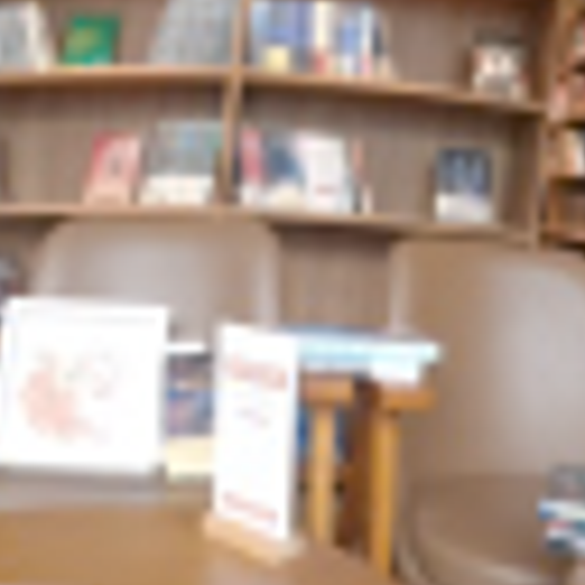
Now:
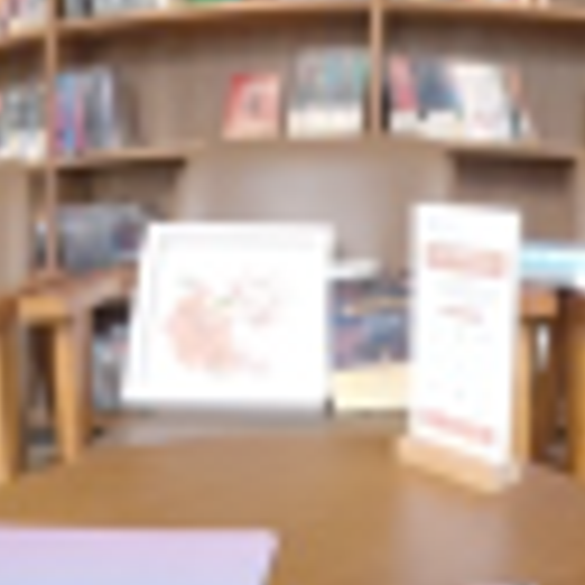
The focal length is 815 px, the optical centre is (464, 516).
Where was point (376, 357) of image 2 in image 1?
[202, 428]
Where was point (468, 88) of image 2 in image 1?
[313, 160]
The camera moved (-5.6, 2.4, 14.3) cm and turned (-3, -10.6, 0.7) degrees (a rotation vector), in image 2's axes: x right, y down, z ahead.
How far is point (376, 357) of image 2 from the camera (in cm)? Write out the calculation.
Match in image 1: (202, 428)
Lens distortion: too large to triangulate
Depth by eye ≈ 112.0 cm
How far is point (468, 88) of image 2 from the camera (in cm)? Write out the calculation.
Match in image 1: (313, 160)
Lens distortion: too large to triangulate
Depth by eye ≈ 184.3 cm
